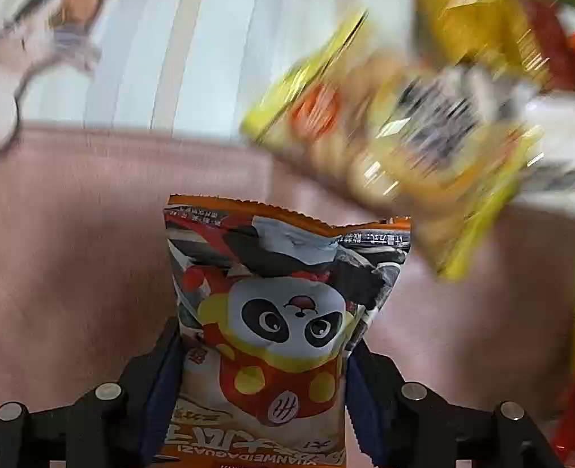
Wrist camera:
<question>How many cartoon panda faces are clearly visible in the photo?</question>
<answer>One cartoon panda face is clearly visible.</answer>
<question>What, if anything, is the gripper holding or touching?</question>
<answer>A snack packet with a cartoon panda.</answer>
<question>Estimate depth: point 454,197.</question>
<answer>About 16.1 cm.</answer>
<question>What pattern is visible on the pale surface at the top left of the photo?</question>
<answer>It has blurred stripes in white and pale blue tones.</answer>
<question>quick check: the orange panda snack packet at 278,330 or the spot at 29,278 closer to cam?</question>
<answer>The orange panda snack packet.</answer>
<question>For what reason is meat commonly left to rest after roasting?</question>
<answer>Resting allows the juices to redistribute so that the meat remains moist when it is carved.</answer>
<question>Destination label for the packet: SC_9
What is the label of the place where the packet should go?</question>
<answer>SC_9</answer>
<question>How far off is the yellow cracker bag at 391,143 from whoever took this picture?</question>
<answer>About 16.2 cm.</answer>
